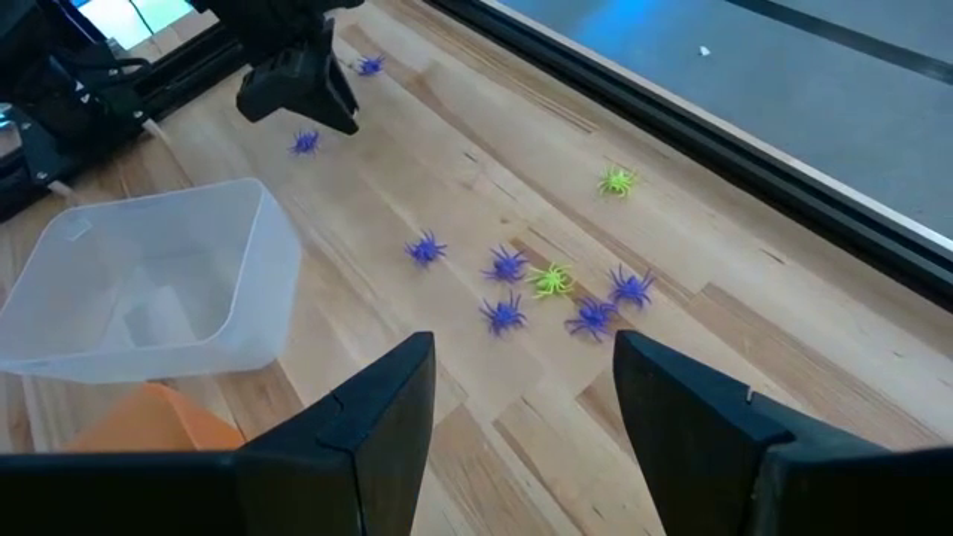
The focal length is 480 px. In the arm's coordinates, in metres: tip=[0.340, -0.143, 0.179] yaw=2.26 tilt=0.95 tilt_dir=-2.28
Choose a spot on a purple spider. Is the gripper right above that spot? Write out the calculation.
Purple spider: pixel (630, 291)
Spot straight below the gripper: (584, 480)
Offset right in the image: about 0.040 m
Offset up in the image: about 0.112 m
Image right, in the arm's axes = (cos(yaw), sin(yaw)) = (cos(2.26), sin(2.26)) = (-0.636, 0.772)
Image up, in the arm's axes = (-sin(yaw), cos(yaw)) = (-0.772, -0.636)
Move = offset right * image right + offset up * image up = 0.040 * (-0.636, 0.772) + 0.112 * (-0.772, -0.636) = (-0.112, -0.040) m
Goal = tip + move = (0.340, -0.143) + (-0.112, -0.040) = (0.228, -0.183) m
Length of the move = sqrt((-0.112)^2 + (-0.040)^2) = 0.119 m
Lined up (within 0.02 m)? 0.119 >= 0.02, so no
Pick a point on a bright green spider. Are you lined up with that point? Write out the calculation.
Bright green spider: pixel (551, 280)
Spot straight below the gripper: (584, 480)
Offset right in the image: about -0.010 m
Offset up in the image: about 0.125 m
Image right, in the arm's axes = (cos(yaw), sin(yaw)) = (cos(2.26), sin(2.26)) = (-0.636, 0.772)
Image up, in the arm's axes = (-sin(yaw), cos(yaw)) = (-0.772, -0.636)
Move = offset right * image right + offset up * image up = -0.010 * (-0.636, 0.772) + 0.125 * (-0.772, -0.636) = (-0.090, -0.087) m
Goal = tip + move = (0.340, -0.143) + (-0.090, -0.087) = (0.250, -0.230) m
Length of the move = sqrt((-0.090)^2 + (-0.087)^2) = 0.125 m
Lined up (within 0.02 m)? 0.125 >= 0.02, so no
